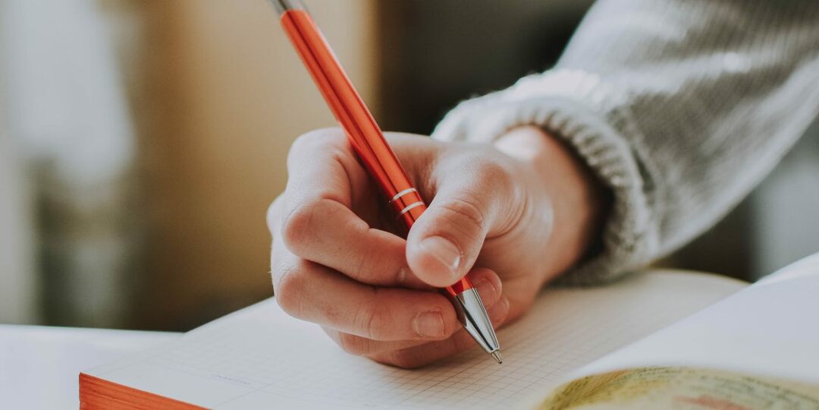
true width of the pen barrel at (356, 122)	1 centimeter
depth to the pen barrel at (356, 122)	30 centimeters
